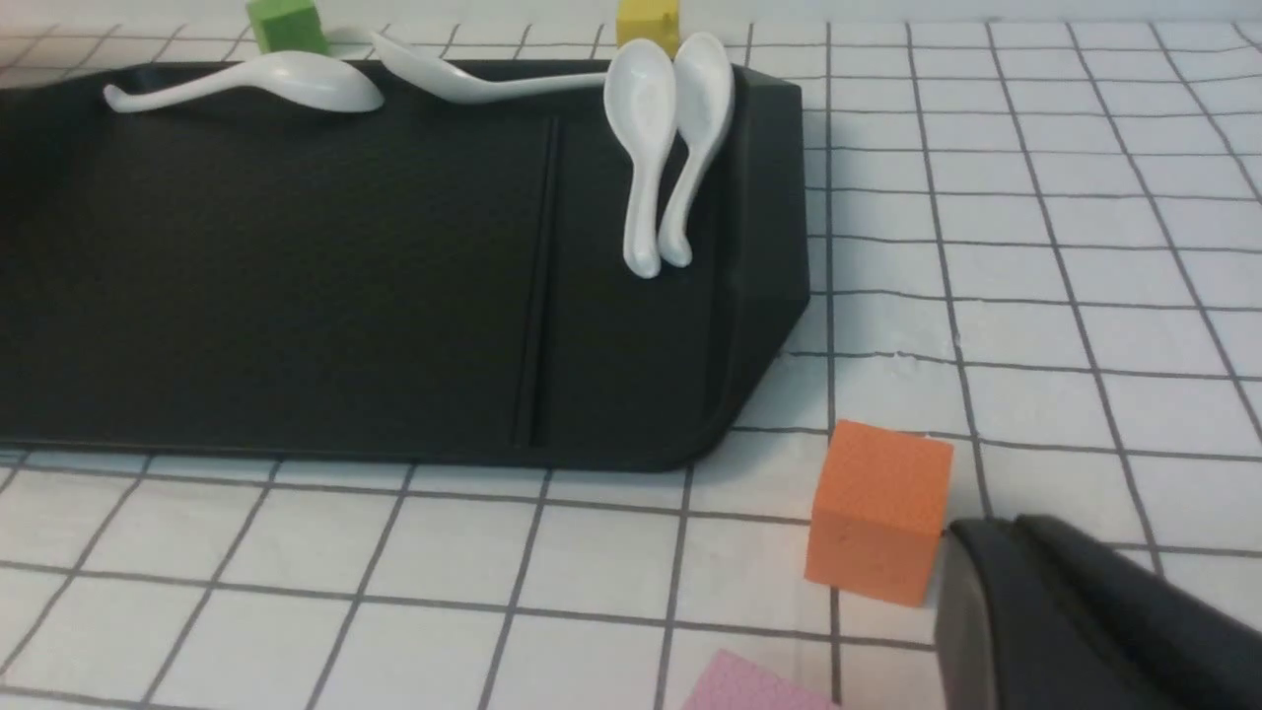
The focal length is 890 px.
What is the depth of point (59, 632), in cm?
26.8
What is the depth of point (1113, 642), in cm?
8.8
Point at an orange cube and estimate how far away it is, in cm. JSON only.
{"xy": [878, 511], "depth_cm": 23.5}
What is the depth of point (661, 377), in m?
0.33
